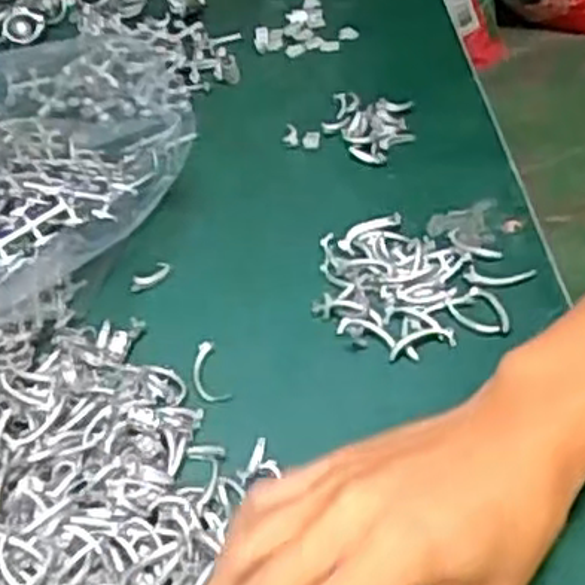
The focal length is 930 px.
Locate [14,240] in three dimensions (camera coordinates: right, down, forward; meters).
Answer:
(-0.126, -0.025, 0.439)

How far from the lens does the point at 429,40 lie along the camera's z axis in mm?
557

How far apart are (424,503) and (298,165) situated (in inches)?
10.22

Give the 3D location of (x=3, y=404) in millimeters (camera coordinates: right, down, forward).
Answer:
(-123, 46, 425)

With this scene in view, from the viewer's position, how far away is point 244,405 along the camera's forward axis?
1.368 ft

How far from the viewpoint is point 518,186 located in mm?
475

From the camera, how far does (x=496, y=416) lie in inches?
13.05

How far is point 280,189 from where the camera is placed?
19.79 inches

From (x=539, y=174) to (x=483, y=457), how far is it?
1.244 m

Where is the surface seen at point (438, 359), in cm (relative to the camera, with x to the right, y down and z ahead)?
(6.5, 2.9, 41.5)

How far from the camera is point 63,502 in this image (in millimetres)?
375

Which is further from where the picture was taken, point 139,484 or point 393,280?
point 393,280

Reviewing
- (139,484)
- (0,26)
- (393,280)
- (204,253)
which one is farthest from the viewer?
(0,26)

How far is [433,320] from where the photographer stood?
1.380ft

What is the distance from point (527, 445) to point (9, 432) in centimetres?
22.6

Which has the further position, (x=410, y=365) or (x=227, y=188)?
(x=227, y=188)

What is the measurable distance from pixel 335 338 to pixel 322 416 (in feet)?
0.125

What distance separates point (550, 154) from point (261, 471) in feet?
4.146

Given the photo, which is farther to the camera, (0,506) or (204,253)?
(204,253)

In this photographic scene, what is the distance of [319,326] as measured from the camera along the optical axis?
439 mm

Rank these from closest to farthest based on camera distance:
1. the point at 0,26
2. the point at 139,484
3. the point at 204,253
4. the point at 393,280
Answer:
the point at 139,484, the point at 393,280, the point at 204,253, the point at 0,26

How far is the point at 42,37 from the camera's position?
25.71 inches

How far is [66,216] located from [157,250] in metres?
0.060
